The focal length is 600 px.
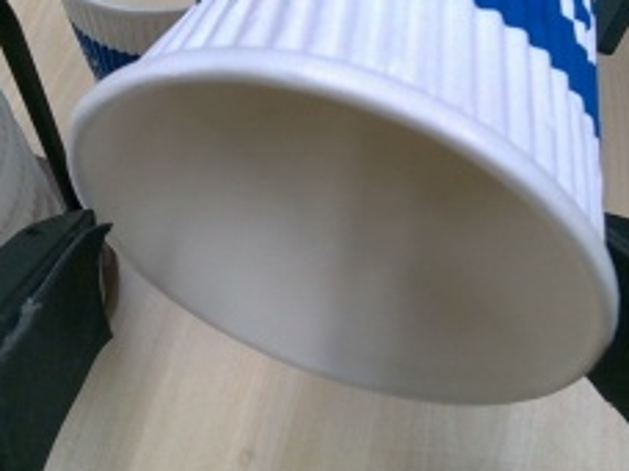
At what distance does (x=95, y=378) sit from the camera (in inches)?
8.63

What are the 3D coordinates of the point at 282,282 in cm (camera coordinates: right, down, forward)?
(-0.7, 1.0, 13.1)

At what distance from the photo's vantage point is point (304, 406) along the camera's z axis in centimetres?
22.7

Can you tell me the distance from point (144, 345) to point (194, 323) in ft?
0.068

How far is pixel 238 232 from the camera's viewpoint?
128mm

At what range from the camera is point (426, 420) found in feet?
0.759

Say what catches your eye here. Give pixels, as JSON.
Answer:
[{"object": "blue-and-white cup", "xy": [404, 53]}]

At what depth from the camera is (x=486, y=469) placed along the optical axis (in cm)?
22.7

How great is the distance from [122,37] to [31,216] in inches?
2.63

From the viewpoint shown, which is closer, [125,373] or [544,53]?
[544,53]

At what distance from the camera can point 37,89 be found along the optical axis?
0.530 feet

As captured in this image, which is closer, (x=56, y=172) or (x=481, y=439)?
(x=56, y=172)

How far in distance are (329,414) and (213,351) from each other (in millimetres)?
50

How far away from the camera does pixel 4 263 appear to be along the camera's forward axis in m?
0.078

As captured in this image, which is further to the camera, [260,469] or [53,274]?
[260,469]

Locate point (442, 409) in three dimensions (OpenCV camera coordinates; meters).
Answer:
(0.048, 0.066, 0.234)

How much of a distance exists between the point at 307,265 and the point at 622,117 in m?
0.258

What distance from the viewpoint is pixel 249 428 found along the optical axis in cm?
22.0
